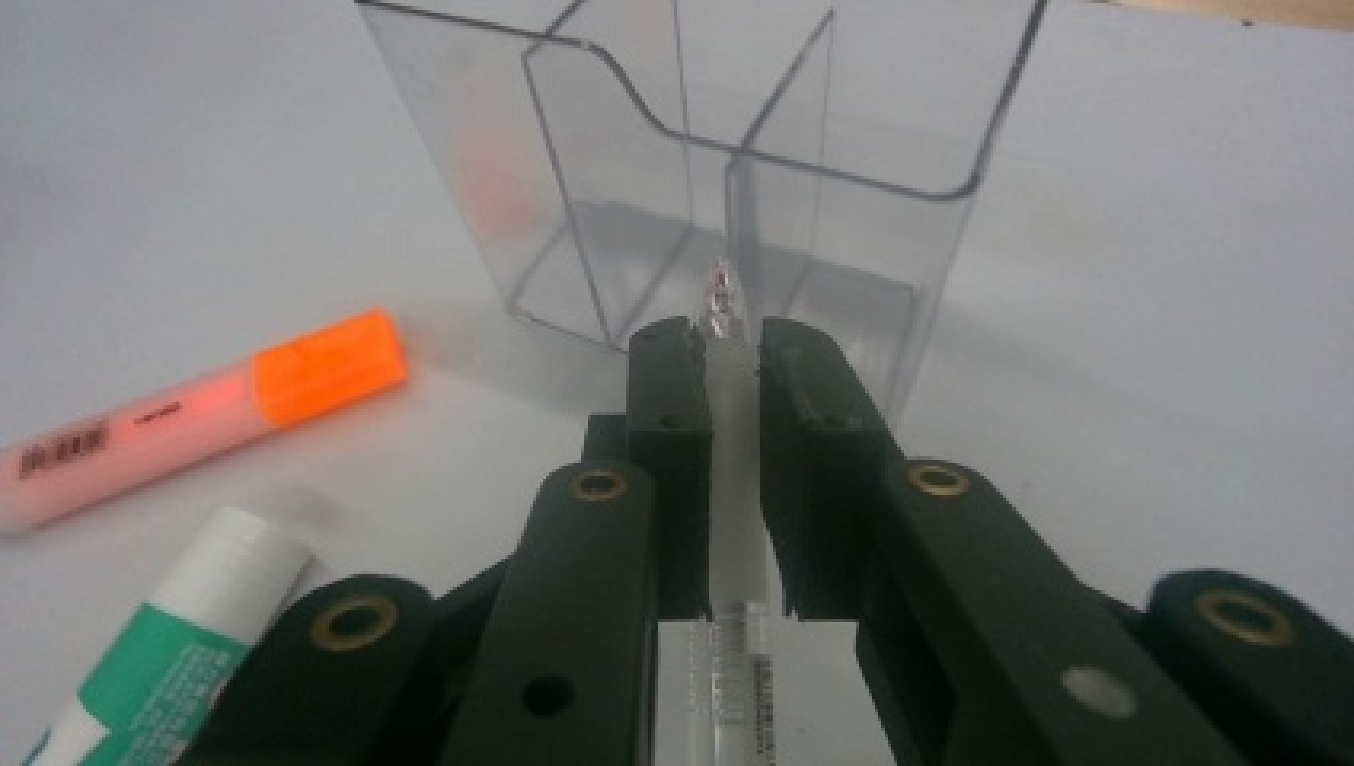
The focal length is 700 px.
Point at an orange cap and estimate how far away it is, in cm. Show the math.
Position in the image: (340, 362)
Opposite edges: (259, 395), (396, 342)
Size in pixels = sqrt((396 - 259)**2 + (395 - 342)**2) = 147 px
True size ~ 4.0 cm
Distance = focal length * true size / size in pixels = 700 * 4.0 / 147 = 19.0 cm
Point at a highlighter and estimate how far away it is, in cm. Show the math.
Position in the image: (119, 448)
Opposite edges: (181, 386), (208, 455)
Size in pixels = sqrt((208 - 181)**2 + (455 - 386)**2) = 74 px
True size ~ 2.1 cm
Distance = focal length * true size / size in pixels = 700 * 2.1 / 74 = 19.9 cm
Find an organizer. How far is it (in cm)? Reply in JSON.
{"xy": [665, 135], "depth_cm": 12.9}
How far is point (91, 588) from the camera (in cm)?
18.2
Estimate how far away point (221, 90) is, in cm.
31.3
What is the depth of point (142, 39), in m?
0.345
